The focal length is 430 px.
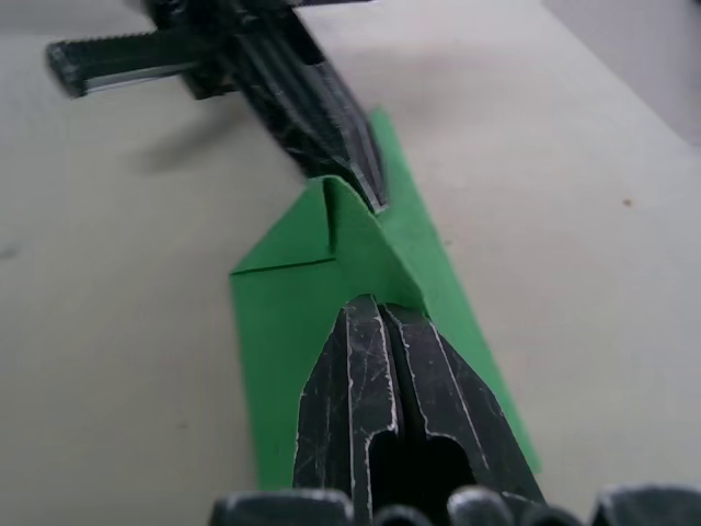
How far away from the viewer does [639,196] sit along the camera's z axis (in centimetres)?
19.1

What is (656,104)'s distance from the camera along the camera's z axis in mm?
238

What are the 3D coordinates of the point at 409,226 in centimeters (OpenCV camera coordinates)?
(2.0, -1.1, 14.9)

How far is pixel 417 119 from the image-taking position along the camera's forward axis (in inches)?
7.61

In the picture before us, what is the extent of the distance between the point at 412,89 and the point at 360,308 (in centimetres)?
15.4

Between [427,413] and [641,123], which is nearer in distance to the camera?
[427,413]

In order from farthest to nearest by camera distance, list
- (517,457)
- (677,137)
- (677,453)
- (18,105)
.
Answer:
(677,137)
(18,105)
(677,453)
(517,457)

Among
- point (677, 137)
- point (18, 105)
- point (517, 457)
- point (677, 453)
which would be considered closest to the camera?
point (517, 457)

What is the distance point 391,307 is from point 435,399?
2.8cm

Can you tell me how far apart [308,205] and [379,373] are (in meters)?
0.080

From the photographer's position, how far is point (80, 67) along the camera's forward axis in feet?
0.355

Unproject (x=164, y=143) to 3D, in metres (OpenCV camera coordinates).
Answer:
(-0.071, -0.044, 0.164)

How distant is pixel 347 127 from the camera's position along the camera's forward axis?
0.130 metres

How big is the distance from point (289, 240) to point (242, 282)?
0.77 inches

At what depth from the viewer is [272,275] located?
0.133m

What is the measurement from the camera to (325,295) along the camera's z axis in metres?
0.124

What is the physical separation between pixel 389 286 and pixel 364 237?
17mm

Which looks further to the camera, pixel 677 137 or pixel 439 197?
pixel 677 137

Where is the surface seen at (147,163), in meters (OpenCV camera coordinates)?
(-0.075, -0.035, 0.158)

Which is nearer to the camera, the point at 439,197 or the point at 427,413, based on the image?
the point at 427,413

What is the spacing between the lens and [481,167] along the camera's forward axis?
0.184 meters

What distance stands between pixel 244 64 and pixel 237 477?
116mm

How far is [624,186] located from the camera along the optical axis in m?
0.194
